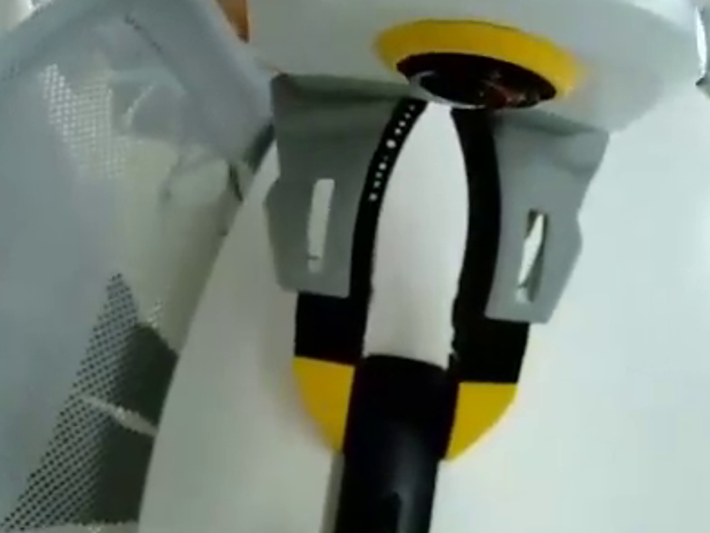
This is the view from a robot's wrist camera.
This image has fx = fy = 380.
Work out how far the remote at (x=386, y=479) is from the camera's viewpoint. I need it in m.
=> 0.130
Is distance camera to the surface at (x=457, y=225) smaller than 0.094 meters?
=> no
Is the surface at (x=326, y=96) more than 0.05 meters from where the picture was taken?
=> yes
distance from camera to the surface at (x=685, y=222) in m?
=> 0.238
